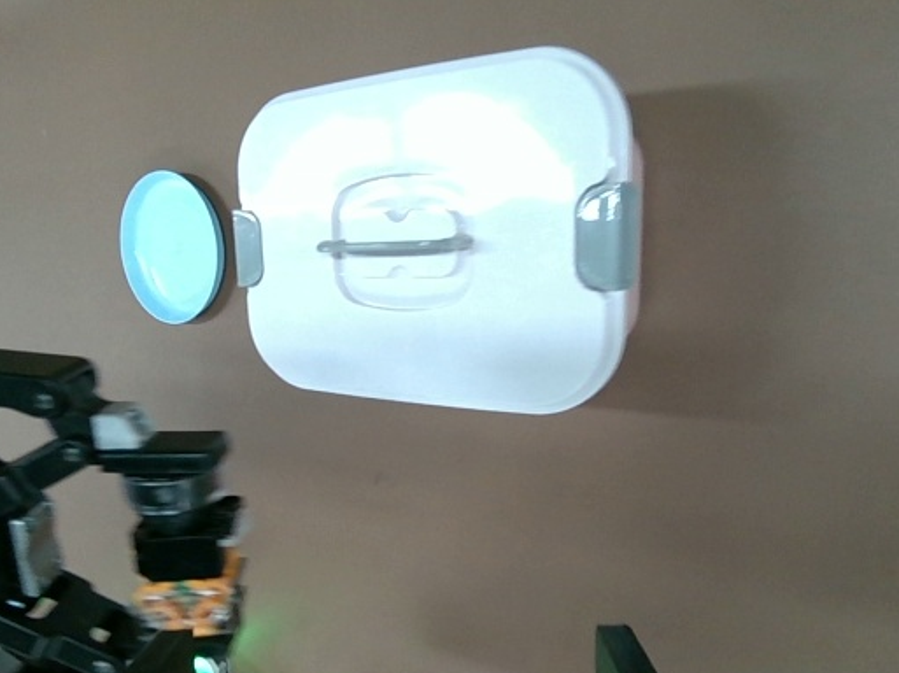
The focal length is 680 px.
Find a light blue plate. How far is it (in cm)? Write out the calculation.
Position in the image: (174, 249)
Edge pixels: (173, 172), (173, 323)
Span in the image = 323 - 172 = 151 px
Actual span ≈ 18.1 cm
Depth = focal length × actual span / span in the image = 680 × 18.1 / 151 = 81.5 cm
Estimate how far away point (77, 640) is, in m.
0.309
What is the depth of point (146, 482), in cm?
29.8
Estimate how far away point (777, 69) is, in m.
0.487
